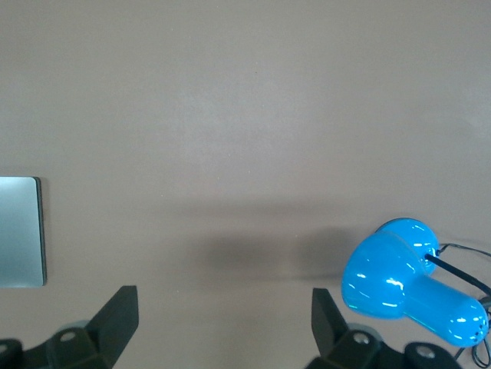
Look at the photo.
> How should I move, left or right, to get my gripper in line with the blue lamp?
Right
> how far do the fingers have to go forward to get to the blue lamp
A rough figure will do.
167 mm
